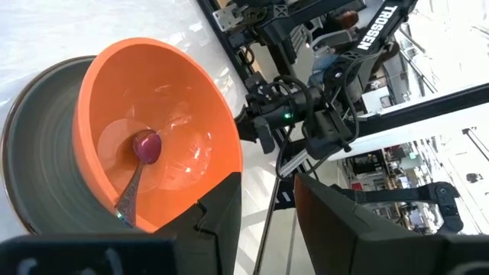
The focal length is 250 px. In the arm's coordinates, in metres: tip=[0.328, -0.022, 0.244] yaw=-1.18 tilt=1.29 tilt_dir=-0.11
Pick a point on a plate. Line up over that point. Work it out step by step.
Plate: at (38, 145)
Where the gripper would land: (22, 250)
Offset right in the image ~ -0.031 m (measured parallel to the ground, though from here the point appears right of the landing spot)
Offset up in the image ~ 0.086 m
Image right, in the arm's axes = (cos(yaw), sin(yaw)) = (cos(-1.18), sin(-1.18)) = (0.381, -0.925)
Image up, in the arm's axes = (-sin(yaw), cos(yaw)) = (0.925, 0.381)
Move = offset right * image right + offset up * image up = -0.031 * (0.381, -0.925) + 0.086 * (0.925, 0.381) = (0.068, 0.061) m
Goal = tip + move = (0.328, -0.022) + (0.068, 0.061) = (0.396, 0.039) m
Distance to move = sqrt(0.068**2 + 0.061**2) = 0.091 m
Already lined up (within 0.02 m)? 0.091 >= 0.02, so no
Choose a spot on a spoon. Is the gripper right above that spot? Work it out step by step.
Spoon: at (139, 165)
Where the gripper would land: (22, 250)
Offset right in the image ~ 0.051 m
Offset up in the image ~ 0.095 m
Image right, in the arm's axes = (cos(yaw), sin(yaw)) = (cos(-1.18), sin(-1.18)) = (0.381, -0.925)
Image up, in the arm's axes = (-sin(yaw), cos(yaw)) = (0.925, 0.381)
Move = offset right * image right + offset up * image up = 0.051 * (0.381, -0.925) + 0.095 * (0.925, 0.381) = (0.107, -0.011) m
Goal = tip + move = (0.328, -0.022) + (0.107, -0.011) = (0.435, -0.033) m
Distance to move = sqrt(0.107**2 + (-0.011)**2) = 0.108 m
Lined up (within 0.02 m)? 0.108 >= 0.02, so no
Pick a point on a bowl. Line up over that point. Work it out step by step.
Bowl: at (165, 125)
Where the gripper would land: (22, 250)
Offset right in the image ~ 0.073 m
Offset up in the image ~ 0.171 m
Image right, in the arm's axes = (cos(yaw), sin(yaw)) = (cos(-1.18), sin(-1.18)) = (0.381, -0.925)
Image up, in the arm's axes = (-sin(yaw), cos(yaw)) = (0.925, 0.381)
Move = offset right * image right + offset up * image up = 0.073 * (0.381, -0.925) + 0.171 * (0.925, 0.381) = (0.186, -0.002) m
Goal = tip + move = (0.328, -0.022) + (0.186, -0.002) = (0.514, -0.024) m
Distance to move = sqrt(0.186**2 + (-0.002)**2) = 0.186 m
Already lined up (within 0.02 m)? 0.186 >= 0.02, so no
